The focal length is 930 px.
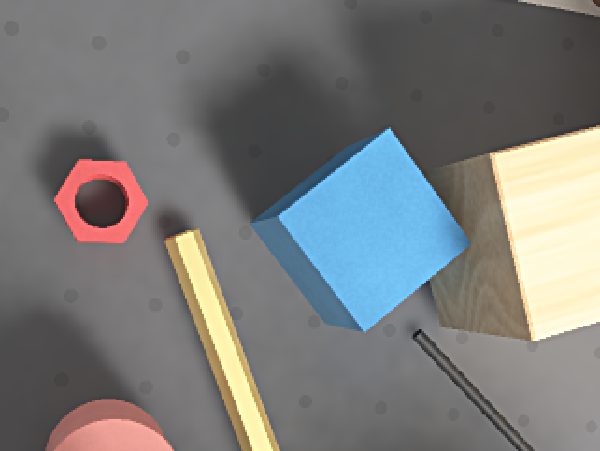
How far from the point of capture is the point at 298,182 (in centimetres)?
24.4

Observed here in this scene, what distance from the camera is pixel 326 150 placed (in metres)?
0.247

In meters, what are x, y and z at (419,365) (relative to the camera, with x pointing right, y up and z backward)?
(0.032, -0.038, -0.250)

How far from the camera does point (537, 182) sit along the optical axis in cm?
20.3

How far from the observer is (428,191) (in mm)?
218

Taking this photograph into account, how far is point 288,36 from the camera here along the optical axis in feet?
0.806

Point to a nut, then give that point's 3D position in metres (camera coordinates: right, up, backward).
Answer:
[120,180], at (-0.043, 0.011, -0.223)

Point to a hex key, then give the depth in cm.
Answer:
(251,405), 23.1 cm

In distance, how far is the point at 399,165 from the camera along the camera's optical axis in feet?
0.709

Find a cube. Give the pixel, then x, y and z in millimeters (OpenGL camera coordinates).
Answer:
[361, 232], at (14, -2, -213)

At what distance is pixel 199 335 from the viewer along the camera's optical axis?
0.236 metres

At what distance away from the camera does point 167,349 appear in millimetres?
234
